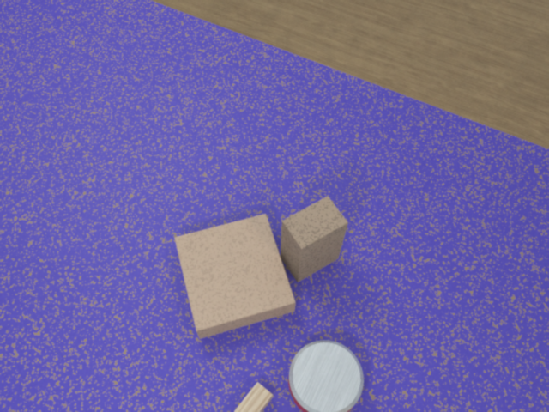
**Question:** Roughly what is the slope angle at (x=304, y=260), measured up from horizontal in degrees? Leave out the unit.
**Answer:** 90

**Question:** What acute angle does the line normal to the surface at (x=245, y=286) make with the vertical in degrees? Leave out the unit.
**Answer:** 0

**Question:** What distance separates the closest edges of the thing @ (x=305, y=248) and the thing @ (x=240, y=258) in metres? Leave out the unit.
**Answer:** 0.005

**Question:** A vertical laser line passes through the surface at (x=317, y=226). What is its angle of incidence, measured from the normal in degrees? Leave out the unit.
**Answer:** 0

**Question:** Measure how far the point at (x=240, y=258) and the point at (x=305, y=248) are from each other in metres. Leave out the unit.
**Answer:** 0.103

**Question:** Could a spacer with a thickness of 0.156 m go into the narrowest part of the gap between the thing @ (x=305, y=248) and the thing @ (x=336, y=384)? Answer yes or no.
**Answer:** No

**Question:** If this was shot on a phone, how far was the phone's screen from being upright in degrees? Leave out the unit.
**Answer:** 61

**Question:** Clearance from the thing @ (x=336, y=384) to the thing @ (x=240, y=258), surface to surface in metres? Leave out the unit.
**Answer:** 0.051

